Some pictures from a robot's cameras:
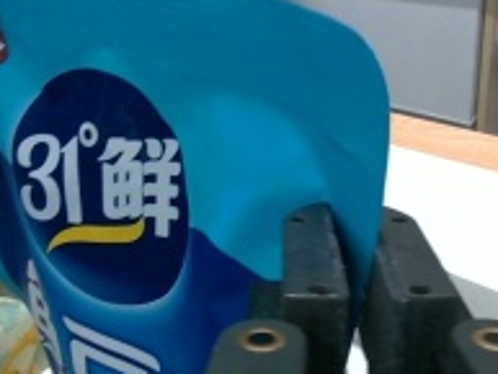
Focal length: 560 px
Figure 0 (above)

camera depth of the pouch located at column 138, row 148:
6.0 in.
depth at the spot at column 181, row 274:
6.3 in.
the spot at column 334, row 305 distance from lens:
2.9 in.
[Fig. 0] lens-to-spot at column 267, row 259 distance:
5.3 in.
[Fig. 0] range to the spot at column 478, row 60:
58.4 in.
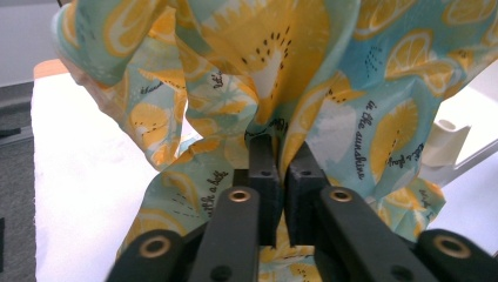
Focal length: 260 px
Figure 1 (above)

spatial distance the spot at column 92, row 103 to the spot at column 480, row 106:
23.7 in.
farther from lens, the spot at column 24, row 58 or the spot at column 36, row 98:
The spot at column 24, row 58.
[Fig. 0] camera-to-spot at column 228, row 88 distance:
4.6 in.
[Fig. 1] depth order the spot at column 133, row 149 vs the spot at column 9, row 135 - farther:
The spot at column 9, row 135.
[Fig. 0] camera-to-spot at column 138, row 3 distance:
5.4 in.
